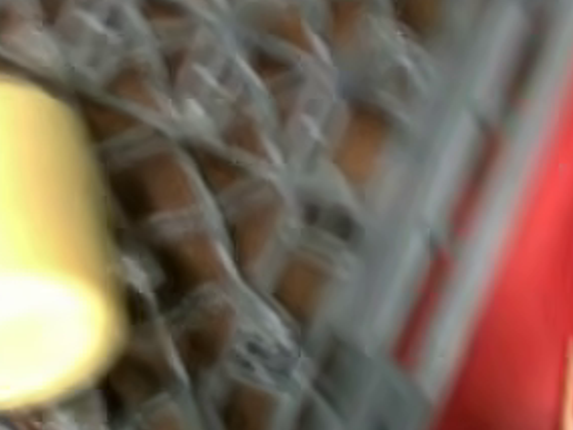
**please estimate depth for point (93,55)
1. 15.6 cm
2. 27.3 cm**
2. 27.3 cm

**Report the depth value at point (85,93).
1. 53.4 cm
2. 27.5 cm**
2. 27.5 cm

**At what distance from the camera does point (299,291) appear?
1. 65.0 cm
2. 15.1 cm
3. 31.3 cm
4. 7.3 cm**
3. 31.3 cm

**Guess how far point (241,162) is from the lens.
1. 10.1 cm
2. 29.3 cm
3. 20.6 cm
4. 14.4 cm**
2. 29.3 cm

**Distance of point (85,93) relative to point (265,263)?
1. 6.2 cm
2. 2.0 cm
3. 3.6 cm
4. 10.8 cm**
4. 10.8 cm

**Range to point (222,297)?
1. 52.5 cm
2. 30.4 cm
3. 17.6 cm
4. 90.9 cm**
2. 30.4 cm

